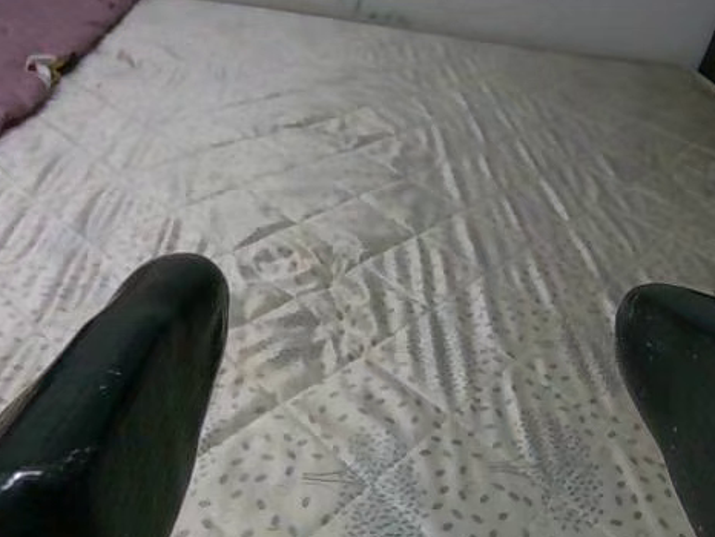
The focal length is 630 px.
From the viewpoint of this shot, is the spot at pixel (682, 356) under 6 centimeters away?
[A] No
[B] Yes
A
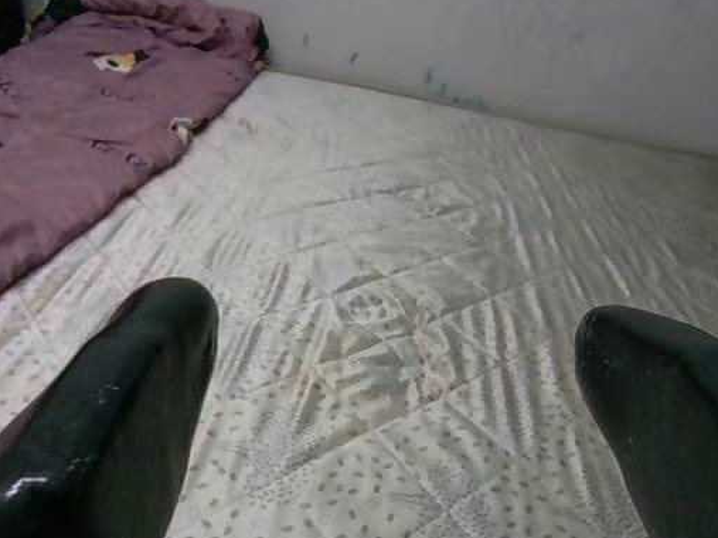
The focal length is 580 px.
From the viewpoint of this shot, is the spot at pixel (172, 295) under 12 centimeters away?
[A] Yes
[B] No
A
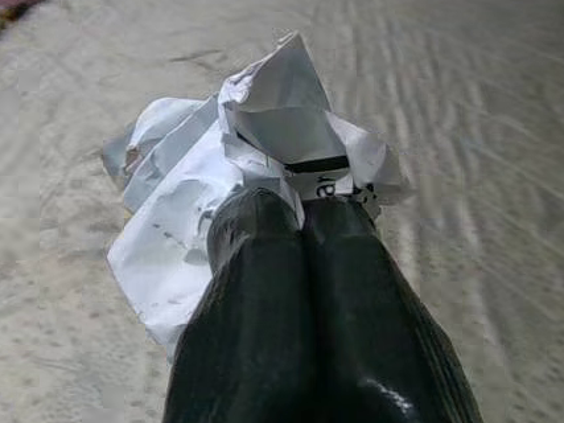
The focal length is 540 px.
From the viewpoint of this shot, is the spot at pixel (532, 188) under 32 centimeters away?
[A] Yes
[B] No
B
